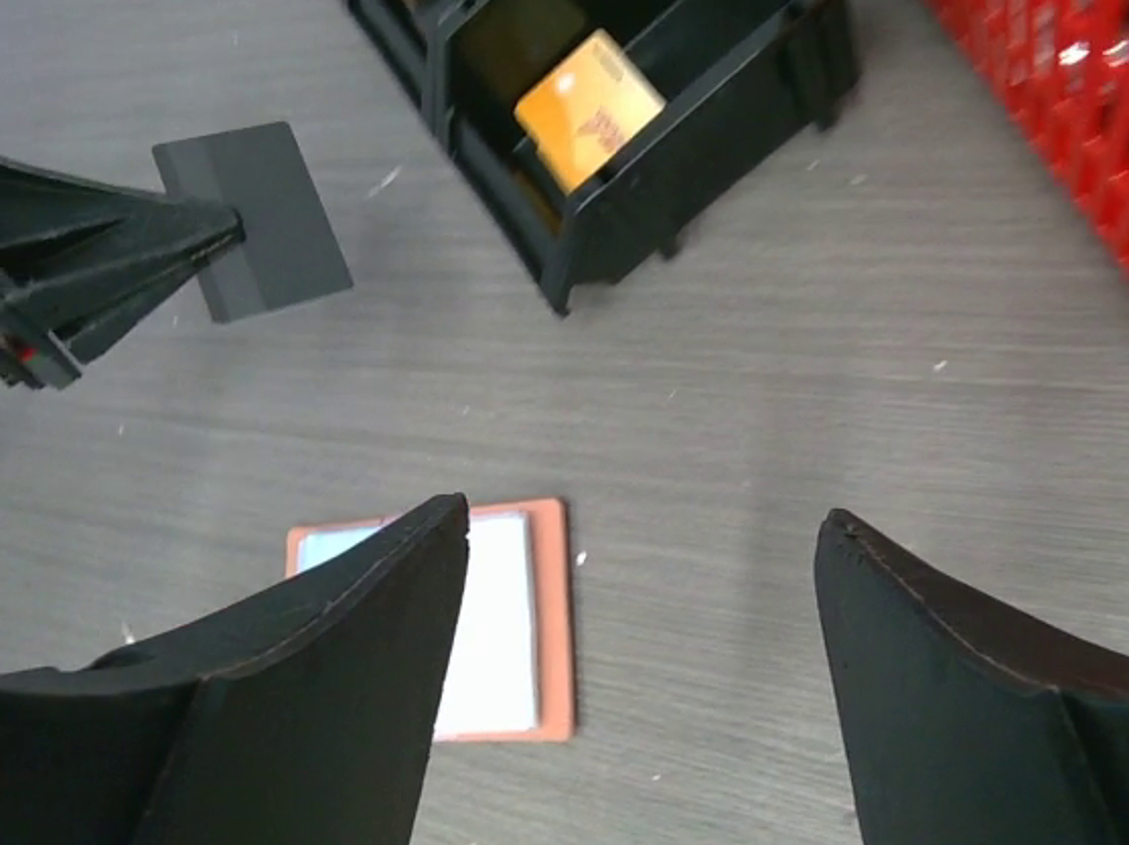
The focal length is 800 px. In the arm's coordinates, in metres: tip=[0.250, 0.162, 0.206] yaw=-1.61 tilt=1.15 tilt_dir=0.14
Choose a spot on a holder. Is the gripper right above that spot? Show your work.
Holder: pixel (544, 633)
Spot straight below the gripper: (810, 580)
Gap right in the image: about -0.115 m
Gap up in the image: about -0.022 m
Image right, in the arm's axes = (cos(yaw), sin(yaw)) = (cos(-1.61), sin(-1.61)) = (-0.039, -0.999)
Image up, in the arm's axes = (-sin(yaw), cos(yaw)) = (0.999, -0.039)
Move = gap right * image right + gap up * image up = -0.115 * (-0.039, -0.999) + (-0.022) * (0.999, -0.039) = (-0.017, 0.116) m
New position = tip + move = (0.250, 0.162) + (-0.017, 0.116) = (0.233, 0.278) m
Distance to move = sqrt((-0.017)^2 + 0.116^2) = 0.117 m
Lined up (within 0.02 m)? 0.117 >= 0.02, so no
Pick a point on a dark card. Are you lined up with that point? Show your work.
Dark card: pixel (256, 217)
Spot straight below the gripper: (810, 580)
Gap right in the image: about -0.193 m
Gap up in the image: about 0.138 m
Image right, in the arm's axes = (cos(yaw), sin(yaw)) = (cos(-1.61), sin(-1.61)) = (-0.039, -0.999)
Image up, in the arm's axes = (-sin(yaw), cos(yaw)) = (0.999, -0.039)
Move = gap right * image right + gap up * image up = -0.193 * (-0.039, -0.999) + 0.138 * (0.999, -0.039) = (0.145, 0.187) m
New position = tip + move = (0.250, 0.162) + (0.145, 0.187) = (0.395, 0.349) m
Distance to move = sqrt(0.145^2 + 0.187^2) = 0.237 m
Lined up (within 0.02 m)? 0.237 >= 0.02, so no
